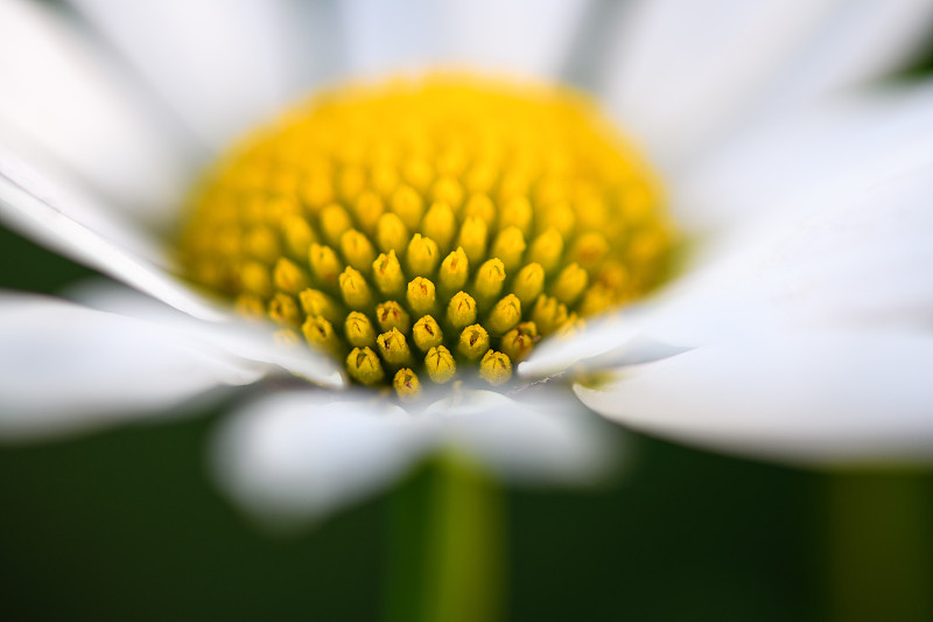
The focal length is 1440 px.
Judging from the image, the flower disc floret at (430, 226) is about 16 millimetres long.
